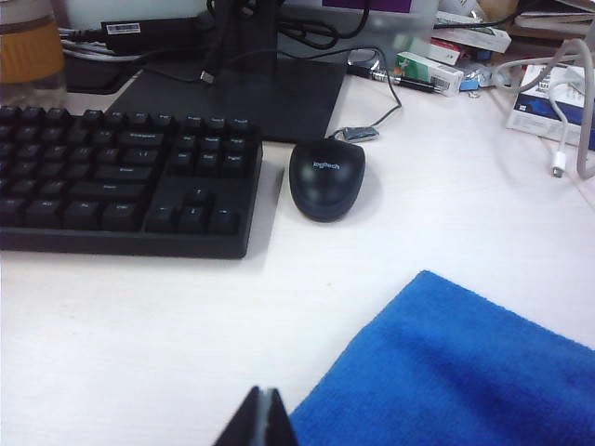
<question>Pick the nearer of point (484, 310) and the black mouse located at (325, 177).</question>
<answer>Point (484, 310).</answer>
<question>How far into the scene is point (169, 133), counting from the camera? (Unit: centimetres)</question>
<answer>~34.2 centimetres.</answer>
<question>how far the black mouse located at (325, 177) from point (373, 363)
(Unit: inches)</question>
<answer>~6.1 inches.</answer>
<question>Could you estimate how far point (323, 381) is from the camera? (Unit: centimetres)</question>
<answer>~19.7 centimetres.</answer>
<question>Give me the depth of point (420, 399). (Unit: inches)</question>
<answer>~7.5 inches.</answer>
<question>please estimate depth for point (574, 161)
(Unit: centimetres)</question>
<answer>~41.7 centimetres.</answer>
